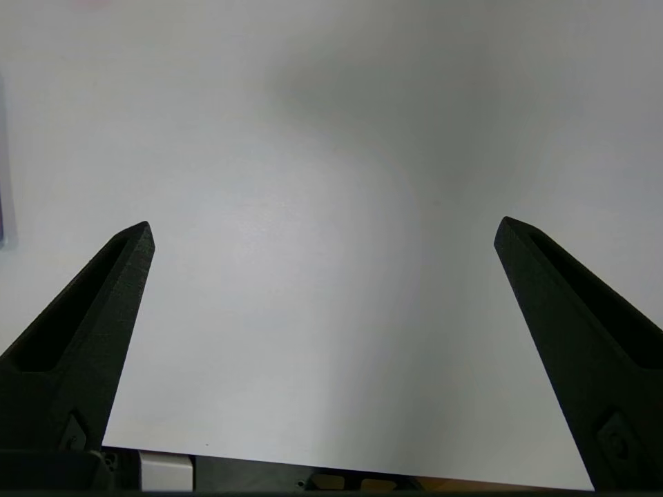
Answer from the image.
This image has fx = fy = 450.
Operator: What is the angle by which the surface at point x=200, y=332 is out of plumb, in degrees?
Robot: ~90°
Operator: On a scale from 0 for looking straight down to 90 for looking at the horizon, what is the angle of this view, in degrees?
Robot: ~16°
